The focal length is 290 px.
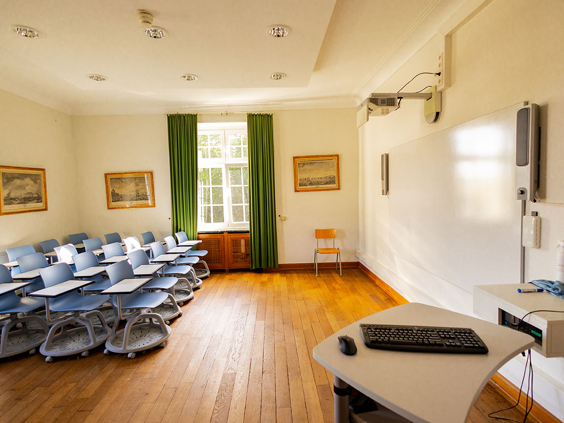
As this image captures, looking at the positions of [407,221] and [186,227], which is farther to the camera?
[186,227]

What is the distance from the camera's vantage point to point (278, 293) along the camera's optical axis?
14.4 feet

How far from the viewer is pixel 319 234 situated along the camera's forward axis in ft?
18.1

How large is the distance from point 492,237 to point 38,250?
5.93 meters

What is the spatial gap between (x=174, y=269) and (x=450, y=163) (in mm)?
3622

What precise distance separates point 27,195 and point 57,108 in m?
1.68

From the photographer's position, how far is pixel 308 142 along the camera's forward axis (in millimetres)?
5554

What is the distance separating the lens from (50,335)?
2846 mm

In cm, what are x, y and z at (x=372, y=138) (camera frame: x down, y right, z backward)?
(-119, 148, -472)

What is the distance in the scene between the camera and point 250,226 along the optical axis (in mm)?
5553

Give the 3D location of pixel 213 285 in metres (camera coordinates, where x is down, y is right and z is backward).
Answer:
(1.24, -1.14, -4.88)

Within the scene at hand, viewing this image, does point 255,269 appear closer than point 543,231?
No

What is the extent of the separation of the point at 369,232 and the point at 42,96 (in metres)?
5.87

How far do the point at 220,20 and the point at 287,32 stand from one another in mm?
592

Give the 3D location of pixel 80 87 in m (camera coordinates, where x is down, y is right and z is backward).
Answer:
(-1.67, -2.69, -3.92)

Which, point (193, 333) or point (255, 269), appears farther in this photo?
point (255, 269)

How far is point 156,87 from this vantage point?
3.96 metres

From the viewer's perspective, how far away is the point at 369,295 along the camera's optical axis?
165 inches

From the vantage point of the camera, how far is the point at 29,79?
13.9 feet

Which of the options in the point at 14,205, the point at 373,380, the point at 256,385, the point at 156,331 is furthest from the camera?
the point at 14,205

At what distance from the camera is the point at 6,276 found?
3.12 meters

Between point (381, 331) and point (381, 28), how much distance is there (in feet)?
9.69

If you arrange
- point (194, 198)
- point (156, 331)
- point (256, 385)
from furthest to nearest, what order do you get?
point (194, 198)
point (156, 331)
point (256, 385)
